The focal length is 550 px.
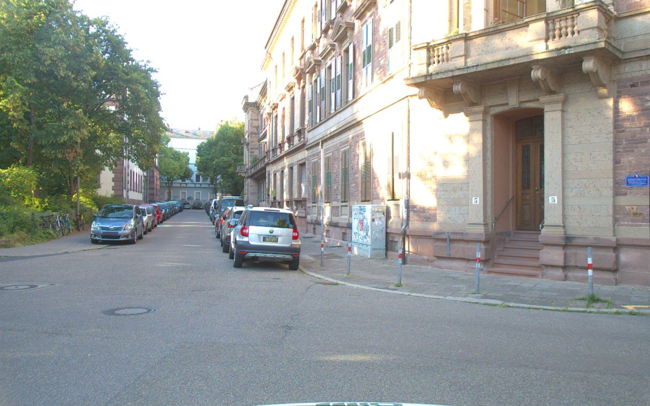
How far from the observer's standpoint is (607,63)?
1156 cm

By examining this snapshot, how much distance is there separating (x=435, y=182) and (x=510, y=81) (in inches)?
128

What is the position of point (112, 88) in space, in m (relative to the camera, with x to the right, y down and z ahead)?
(-11.72, -5.73, 29.43)

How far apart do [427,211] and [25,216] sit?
16787mm

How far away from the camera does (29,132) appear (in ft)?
86.0

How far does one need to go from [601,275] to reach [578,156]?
253 centimetres

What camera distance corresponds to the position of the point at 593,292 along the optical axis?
9917 millimetres

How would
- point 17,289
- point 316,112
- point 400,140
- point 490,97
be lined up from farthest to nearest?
1. point 316,112
2. point 400,140
3. point 490,97
4. point 17,289

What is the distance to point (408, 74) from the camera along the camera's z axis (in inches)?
614

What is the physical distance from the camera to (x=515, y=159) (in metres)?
14.7

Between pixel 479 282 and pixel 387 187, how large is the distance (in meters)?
5.80

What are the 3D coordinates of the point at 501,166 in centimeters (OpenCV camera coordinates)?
(447, -82, 1427)

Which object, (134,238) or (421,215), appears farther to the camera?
(134,238)

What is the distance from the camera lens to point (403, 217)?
52.7 ft

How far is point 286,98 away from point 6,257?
21774 mm

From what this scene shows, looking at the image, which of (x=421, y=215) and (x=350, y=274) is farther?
(x=421, y=215)

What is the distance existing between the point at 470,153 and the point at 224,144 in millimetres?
64775

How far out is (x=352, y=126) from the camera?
2102 cm

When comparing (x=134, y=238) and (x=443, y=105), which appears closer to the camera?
(x=443, y=105)

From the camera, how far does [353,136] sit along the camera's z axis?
21119 mm

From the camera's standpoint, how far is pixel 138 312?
26.5ft

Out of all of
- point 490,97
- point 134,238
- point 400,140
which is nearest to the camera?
point 490,97

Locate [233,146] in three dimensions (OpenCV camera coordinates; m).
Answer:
(-13.43, -7.05, 75.88)
